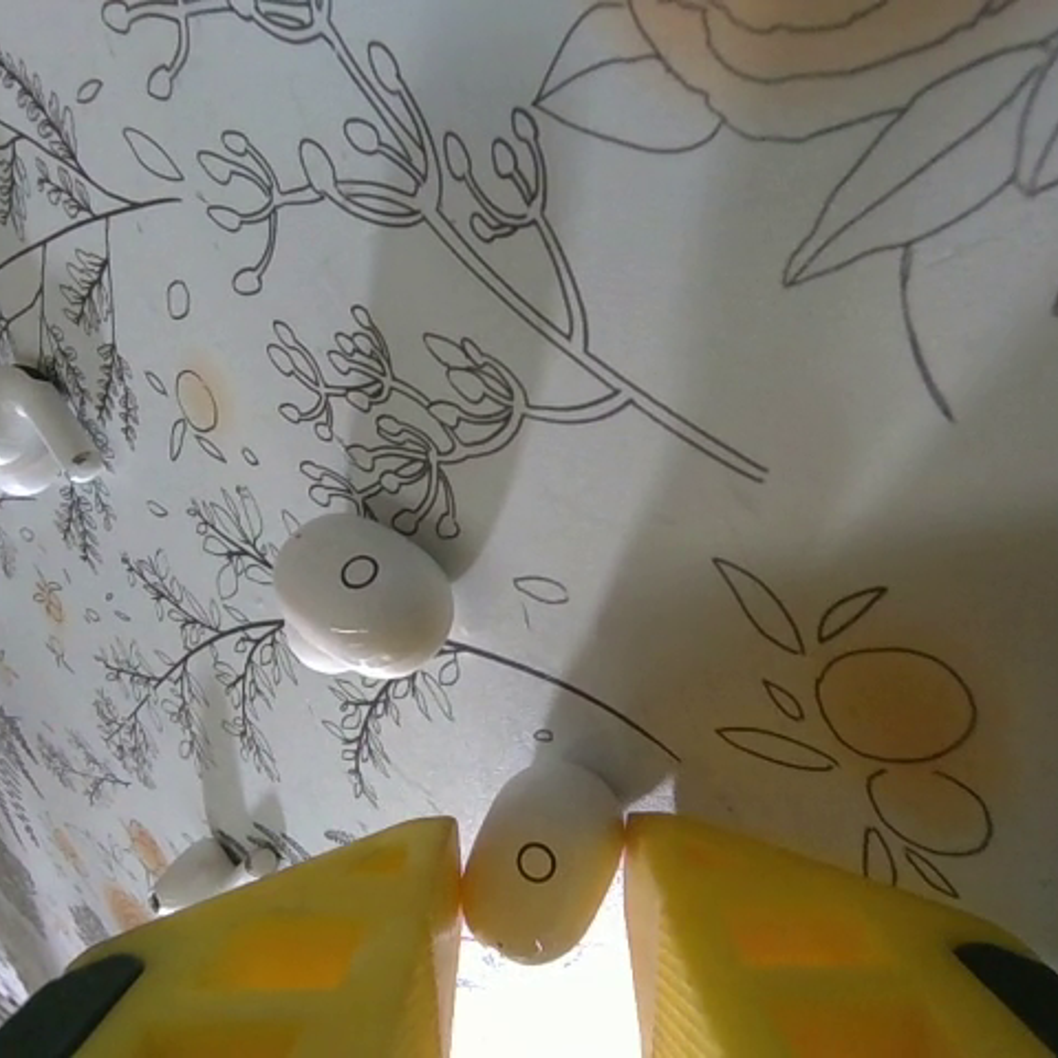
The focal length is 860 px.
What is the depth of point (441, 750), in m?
0.113
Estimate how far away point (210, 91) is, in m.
0.091
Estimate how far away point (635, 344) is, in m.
0.071
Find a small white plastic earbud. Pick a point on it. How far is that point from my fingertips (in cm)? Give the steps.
Where the fingertips would meet: at (544, 856), depth ~ 9.3 cm
Small white plastic earbud: at (549, 847), depth ~ 8.6 cm
Forward = object depth - fingertip depth = 8.6 - 9.3 = -0.7 cm
Right of the fingertips ~ 0.0 cm
Down from the fingertips ~ -0.4 cm
Straight-line distance = sqrt(forward**2 + right**2 + down**2) = sqrt((-0.7)**2 + 0.0**2 + (-0.4)**2) = 0.8 cm
